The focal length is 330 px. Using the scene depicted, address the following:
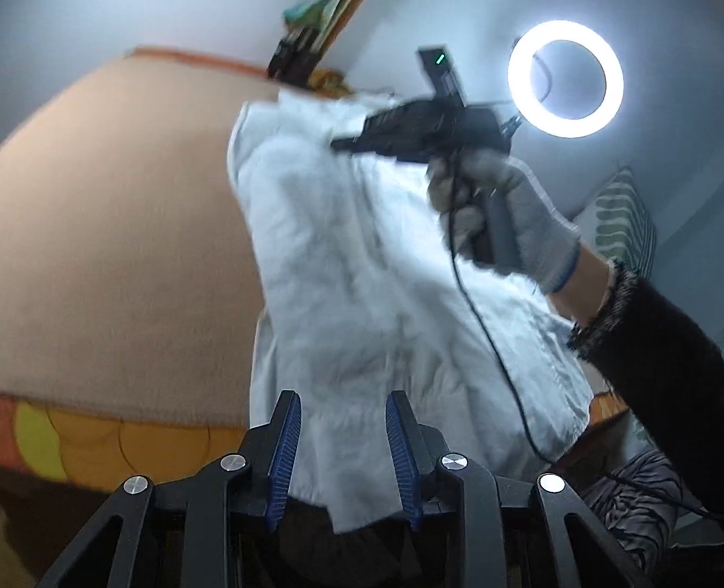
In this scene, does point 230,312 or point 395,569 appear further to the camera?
point 395,569

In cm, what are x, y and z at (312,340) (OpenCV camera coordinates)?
(-2.8, 2.6, 18.3)

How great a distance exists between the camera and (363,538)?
40.1 centimetres

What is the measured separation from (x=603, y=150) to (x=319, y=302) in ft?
3.416

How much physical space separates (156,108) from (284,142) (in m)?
0.145

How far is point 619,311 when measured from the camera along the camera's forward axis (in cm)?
22.1

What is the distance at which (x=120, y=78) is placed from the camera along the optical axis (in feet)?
0.843

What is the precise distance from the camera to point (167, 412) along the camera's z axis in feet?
0.393

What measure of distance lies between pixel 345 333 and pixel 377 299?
4.4 cm

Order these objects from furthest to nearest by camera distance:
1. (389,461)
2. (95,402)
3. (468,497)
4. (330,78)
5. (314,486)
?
(330,78), (389,461), (314,486), (95,402), (468,497)

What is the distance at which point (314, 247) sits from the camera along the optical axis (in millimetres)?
223

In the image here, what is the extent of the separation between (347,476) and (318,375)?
0.056m

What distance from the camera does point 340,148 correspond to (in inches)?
12.47

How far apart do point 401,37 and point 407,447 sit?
662mm

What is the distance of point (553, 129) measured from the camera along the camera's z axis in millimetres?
541

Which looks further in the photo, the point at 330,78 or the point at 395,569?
the point at 330,78

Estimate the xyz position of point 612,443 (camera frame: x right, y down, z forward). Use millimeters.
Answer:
(714, 402, 650)

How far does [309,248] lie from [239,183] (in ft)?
0.271

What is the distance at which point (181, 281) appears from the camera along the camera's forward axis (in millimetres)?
162

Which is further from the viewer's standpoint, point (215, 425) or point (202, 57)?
point (202, 57)

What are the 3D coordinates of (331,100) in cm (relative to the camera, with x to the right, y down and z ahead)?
(-4.7, -33.0, 48.8)

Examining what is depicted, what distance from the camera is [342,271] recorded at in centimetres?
22.8

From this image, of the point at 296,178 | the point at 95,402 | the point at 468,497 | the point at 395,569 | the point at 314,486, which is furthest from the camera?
the point at 395,569
